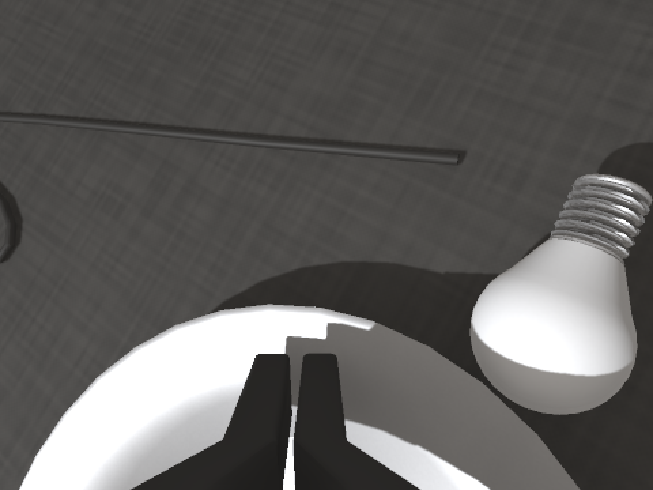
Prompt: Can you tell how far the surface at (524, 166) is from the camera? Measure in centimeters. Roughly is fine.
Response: 12 cm.

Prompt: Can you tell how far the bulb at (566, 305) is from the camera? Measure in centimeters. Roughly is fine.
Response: 8 cm.

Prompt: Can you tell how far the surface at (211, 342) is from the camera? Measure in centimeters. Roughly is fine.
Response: 12 cm.

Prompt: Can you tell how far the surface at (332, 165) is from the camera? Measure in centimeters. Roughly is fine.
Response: 14 cm.

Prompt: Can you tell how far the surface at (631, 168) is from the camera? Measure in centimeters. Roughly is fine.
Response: 11 cm.

